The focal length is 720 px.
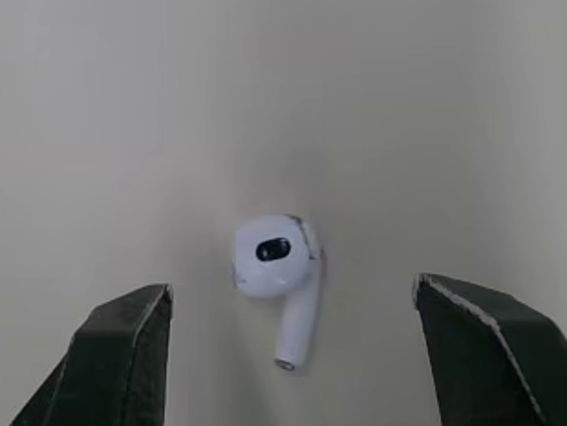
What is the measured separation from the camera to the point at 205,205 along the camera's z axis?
0.412 ft

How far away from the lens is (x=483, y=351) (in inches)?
3.07

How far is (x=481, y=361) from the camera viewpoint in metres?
0.079

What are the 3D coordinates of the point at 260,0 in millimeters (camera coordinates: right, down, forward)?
(-4, -36, 122)

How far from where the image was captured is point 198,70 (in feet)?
0.400

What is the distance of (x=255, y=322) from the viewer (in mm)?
129

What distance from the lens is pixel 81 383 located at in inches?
2.76

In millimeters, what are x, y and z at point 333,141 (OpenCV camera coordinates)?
(9, -12, 126)

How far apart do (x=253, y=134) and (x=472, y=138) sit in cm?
3.9

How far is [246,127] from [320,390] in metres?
0.050

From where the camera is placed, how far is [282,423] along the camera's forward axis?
0.131 meters

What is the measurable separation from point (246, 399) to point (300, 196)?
39 millimetres

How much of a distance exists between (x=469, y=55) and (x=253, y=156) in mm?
41

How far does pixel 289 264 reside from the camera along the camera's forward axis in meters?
0.125

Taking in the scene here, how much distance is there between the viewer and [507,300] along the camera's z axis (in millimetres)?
92

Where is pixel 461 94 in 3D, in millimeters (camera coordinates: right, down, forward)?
(31, -21, 127)

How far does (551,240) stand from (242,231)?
0.057 metres
